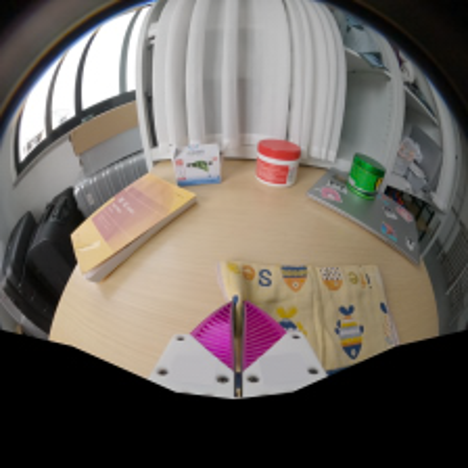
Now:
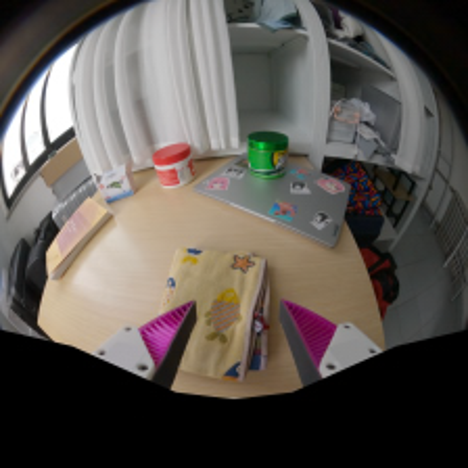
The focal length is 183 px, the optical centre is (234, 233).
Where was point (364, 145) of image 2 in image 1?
[414, 181]
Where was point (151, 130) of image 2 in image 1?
[247, 117]
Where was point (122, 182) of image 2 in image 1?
[210, 164]
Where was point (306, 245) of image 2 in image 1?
[404, 262]
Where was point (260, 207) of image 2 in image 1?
[373, 225]
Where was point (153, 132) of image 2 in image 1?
[248, 120]
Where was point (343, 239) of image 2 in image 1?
[418, 259]
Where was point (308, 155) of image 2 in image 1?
hidden
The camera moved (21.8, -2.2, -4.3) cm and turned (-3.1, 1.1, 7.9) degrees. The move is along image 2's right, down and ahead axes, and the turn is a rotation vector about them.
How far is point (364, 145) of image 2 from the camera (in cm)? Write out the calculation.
Same point in image 1: (414, 181)
Lens distortion: too large to triangulate
Estimated depth ≈ 42.9 cm
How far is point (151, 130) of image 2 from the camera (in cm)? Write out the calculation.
Same point in image 1: (247, 117)
Lens distortion: too large to triangulate
Estimated depth ≈ 41.9 cm
